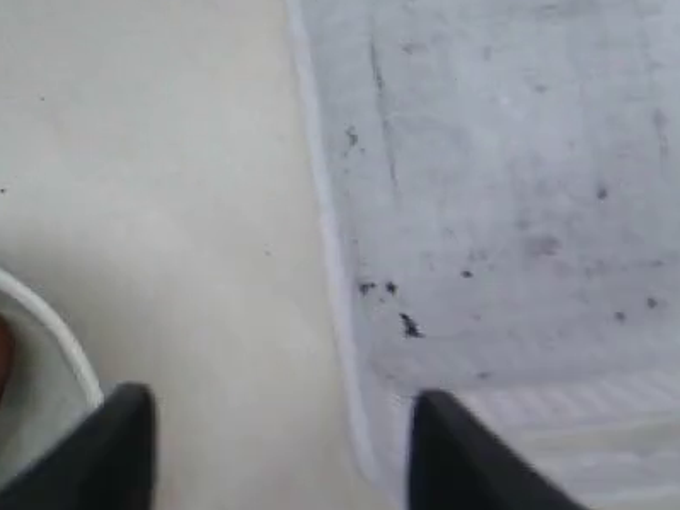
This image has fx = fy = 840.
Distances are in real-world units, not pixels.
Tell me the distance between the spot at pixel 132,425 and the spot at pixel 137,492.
1.1 centimetres
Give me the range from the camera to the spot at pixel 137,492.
10.5 centimetres
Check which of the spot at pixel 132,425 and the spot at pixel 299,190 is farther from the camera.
The spot at pixel 299,190
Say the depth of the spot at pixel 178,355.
29.6 centimetres
